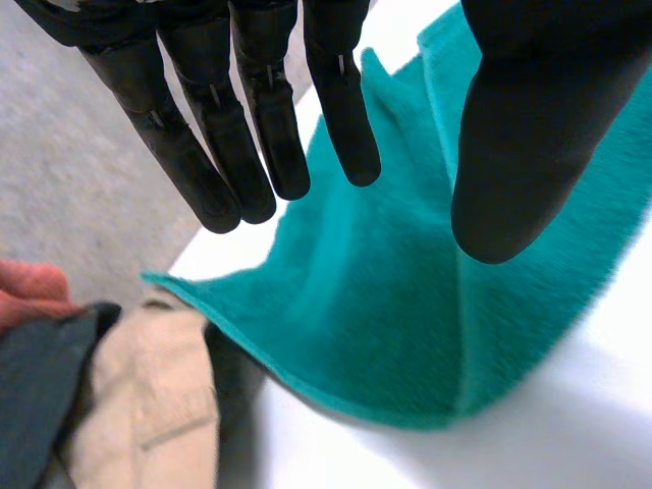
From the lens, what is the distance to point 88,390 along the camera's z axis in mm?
254

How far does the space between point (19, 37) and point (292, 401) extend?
1.829 ft

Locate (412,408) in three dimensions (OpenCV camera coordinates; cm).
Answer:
(3.9, 7.3, 18.2)

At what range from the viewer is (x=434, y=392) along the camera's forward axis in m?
0.180

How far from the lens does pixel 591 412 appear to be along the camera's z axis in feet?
0.447

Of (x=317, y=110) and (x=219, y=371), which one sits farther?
(x=317, y=110)

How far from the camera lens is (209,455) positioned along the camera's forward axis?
6.95 inches

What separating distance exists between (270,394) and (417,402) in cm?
10.5

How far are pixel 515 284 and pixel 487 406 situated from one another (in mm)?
56

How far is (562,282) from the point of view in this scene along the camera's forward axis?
0.168m

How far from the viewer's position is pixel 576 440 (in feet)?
0.441

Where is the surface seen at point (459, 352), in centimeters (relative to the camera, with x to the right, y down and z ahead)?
(6.1, 4.8, 18.3)

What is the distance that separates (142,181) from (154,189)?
0.066 ft

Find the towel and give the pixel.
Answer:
[387,305]

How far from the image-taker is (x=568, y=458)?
0.132 metres

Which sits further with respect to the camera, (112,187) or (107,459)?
(112,187)

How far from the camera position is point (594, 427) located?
133 millimetres

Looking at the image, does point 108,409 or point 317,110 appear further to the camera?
point 317,110

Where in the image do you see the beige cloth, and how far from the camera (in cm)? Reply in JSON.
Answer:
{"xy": [154, 408], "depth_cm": 20.6}
